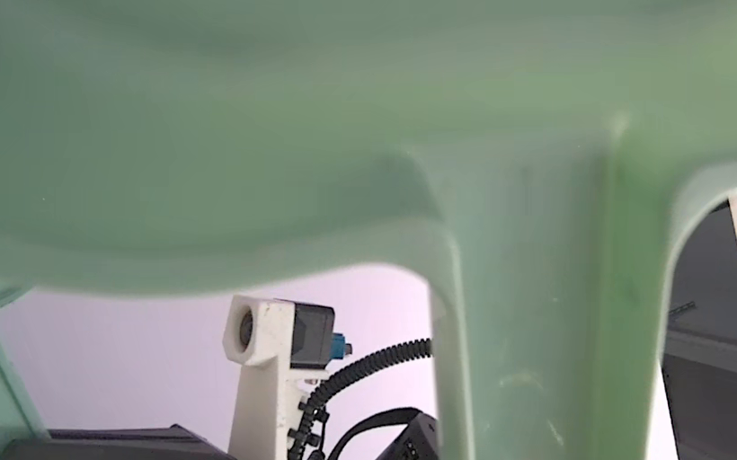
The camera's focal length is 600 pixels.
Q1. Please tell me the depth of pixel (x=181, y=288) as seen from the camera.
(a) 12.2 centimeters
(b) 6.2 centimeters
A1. b

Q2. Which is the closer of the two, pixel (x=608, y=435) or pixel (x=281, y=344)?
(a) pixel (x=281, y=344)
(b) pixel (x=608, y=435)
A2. b

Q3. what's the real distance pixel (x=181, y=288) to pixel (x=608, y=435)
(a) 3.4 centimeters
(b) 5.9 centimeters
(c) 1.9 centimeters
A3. b

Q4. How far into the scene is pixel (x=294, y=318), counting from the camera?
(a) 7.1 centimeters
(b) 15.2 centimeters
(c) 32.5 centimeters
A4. c

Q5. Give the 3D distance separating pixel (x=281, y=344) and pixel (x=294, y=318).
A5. 1.3 centimeters

